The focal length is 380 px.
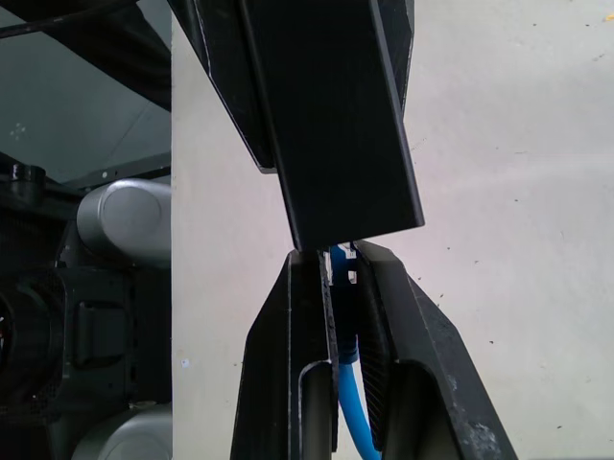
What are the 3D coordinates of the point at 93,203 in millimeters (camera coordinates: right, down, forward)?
(-201, -25, 362)

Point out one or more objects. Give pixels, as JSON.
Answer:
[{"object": "blue Ethernet cable", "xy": [347, 402]}]

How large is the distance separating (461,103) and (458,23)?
47 millimetres

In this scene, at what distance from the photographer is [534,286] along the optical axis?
166mm

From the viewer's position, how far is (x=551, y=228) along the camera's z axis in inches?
6.67

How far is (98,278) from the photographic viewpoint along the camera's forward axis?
1.162ft

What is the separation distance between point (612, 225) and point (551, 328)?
0.172 ft

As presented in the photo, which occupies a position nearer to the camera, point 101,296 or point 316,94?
point 316,94

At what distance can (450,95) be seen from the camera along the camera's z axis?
0.195 metres

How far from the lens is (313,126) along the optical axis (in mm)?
72

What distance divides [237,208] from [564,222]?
0.520ft

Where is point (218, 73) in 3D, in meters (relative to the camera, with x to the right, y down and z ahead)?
(-0.016, -0.030, 0.071)

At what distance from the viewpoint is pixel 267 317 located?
0.071 m

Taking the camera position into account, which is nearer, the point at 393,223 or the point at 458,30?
the point at 393,223

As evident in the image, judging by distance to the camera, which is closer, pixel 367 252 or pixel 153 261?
pixel 367 252

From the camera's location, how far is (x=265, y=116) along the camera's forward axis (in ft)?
0.231

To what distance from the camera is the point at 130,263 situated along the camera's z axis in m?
0.374

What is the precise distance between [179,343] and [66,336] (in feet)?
0.533
